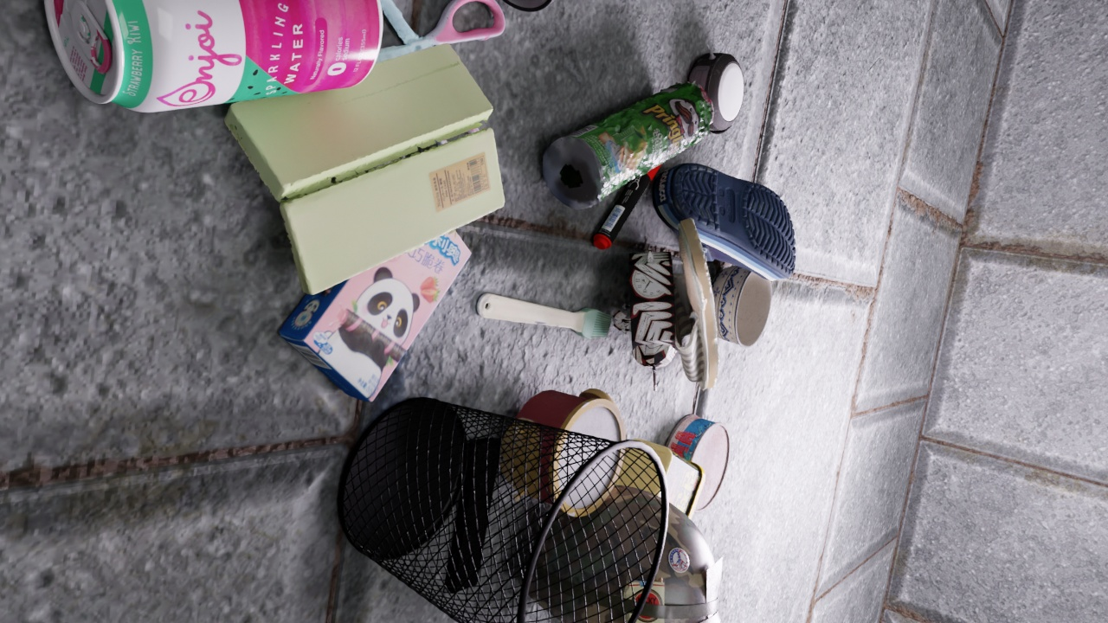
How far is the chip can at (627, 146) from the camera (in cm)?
81.2
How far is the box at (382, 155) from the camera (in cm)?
56.0
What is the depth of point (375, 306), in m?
0.597
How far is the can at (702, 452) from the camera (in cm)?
111.5
